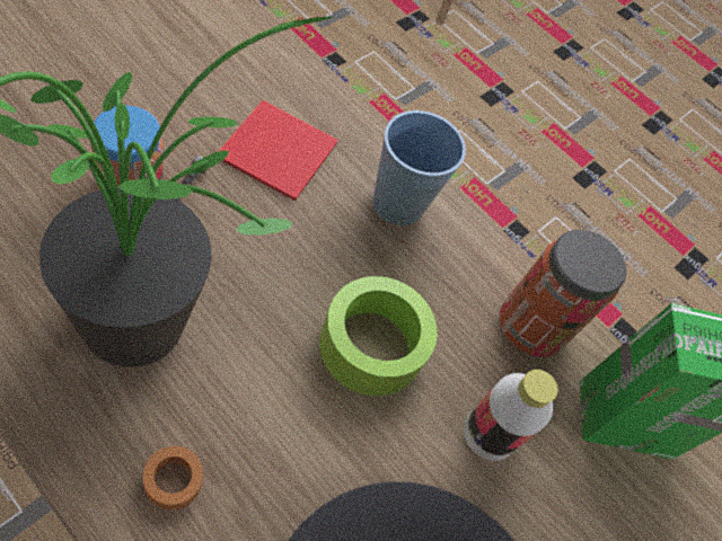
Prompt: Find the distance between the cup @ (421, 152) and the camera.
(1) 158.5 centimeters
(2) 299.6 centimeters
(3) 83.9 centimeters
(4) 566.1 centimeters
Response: 3

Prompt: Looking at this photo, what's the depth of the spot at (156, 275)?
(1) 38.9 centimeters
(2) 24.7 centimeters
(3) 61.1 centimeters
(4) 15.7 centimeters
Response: 3

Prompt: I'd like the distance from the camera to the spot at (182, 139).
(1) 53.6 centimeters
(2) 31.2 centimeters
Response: 1

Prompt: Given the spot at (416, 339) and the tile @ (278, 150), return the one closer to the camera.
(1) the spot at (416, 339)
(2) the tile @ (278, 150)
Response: 1

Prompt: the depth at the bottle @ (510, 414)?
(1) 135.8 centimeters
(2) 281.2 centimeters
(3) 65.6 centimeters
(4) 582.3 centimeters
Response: 3

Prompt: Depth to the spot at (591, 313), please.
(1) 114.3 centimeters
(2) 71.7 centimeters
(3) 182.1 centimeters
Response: 2

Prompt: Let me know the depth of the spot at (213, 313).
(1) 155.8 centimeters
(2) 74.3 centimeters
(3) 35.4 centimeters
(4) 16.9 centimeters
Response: 2

